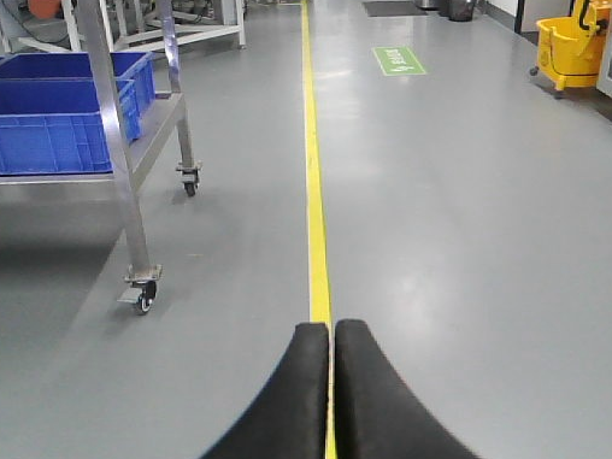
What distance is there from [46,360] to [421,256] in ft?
3.58

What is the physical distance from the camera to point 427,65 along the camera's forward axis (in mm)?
3895

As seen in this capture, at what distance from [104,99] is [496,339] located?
1126 millimetres

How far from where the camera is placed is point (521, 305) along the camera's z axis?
1.64 metres

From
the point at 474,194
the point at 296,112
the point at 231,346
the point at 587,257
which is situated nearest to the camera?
the point at 231,346

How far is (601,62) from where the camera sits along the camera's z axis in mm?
2946

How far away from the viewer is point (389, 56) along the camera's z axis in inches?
163.21

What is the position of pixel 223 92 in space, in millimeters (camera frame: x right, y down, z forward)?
(-486, -814, 3542)

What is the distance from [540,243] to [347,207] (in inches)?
26.54

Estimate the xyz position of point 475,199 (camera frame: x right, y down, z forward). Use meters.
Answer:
(0.629, -0.112, 2.201)

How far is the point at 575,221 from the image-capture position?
2037 mm

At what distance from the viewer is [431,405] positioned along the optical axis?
1.33 metres

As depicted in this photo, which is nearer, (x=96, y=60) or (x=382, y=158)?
(x=96, y=60)

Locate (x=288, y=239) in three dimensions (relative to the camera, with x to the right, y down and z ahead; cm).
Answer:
(-5.8, 3.2, 200.7)

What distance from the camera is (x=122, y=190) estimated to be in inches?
60.96

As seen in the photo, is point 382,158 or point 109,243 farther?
point 382,158

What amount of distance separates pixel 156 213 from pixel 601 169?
5.788 feet

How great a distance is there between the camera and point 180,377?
1457mm

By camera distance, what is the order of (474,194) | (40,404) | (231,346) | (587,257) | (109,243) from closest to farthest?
(40,404)
(231,346)
(587,257)
(109,243)
(474,194)

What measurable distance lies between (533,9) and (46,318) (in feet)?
13.97

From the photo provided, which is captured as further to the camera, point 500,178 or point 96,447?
point 500,178

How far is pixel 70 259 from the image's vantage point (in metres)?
1.97

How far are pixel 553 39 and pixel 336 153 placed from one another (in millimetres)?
1443
